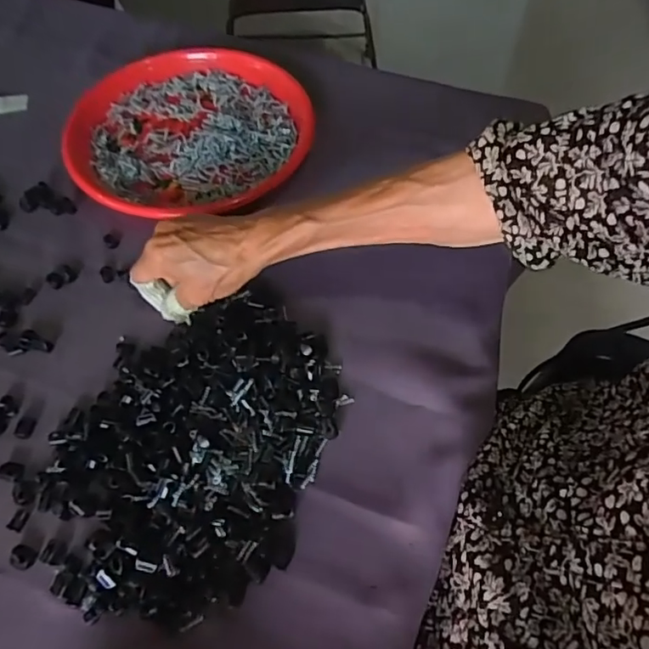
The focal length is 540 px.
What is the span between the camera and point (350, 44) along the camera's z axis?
1.415 metres

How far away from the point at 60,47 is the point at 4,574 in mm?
597

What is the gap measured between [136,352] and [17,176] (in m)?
0.244

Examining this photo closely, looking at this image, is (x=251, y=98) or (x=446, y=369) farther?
(x=251, y=98)

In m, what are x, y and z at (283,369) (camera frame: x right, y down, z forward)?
(-0.031, 0.033, 0.402)

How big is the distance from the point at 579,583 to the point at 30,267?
1.548 ft

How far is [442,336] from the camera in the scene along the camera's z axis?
43.2 cm

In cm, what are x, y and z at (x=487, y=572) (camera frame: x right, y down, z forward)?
(9.2, 14.0, 30.3)

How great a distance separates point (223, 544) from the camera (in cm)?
34.8

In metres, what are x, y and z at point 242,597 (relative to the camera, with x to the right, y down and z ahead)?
(-0.051, 0.170, 0.335)

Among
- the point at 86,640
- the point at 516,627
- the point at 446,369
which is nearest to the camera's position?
the point at 516,627

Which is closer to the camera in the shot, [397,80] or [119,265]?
[119,265]

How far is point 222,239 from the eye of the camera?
38.1cm

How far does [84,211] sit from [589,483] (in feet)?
1.540

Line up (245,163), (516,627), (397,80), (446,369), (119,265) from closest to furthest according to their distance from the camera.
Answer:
(516,627)
(446,369)
(119,265)
(245,163)
(397,80)

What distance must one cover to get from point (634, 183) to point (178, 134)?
1.399 feet

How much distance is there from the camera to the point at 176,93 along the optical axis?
58.5cm

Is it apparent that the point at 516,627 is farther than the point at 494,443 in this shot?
No

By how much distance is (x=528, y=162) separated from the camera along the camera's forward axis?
1.055 feet

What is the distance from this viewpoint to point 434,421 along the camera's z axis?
39.3 centimetres

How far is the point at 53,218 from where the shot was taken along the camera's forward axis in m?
0.502

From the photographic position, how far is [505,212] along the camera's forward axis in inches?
12.92

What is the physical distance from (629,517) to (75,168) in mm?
513
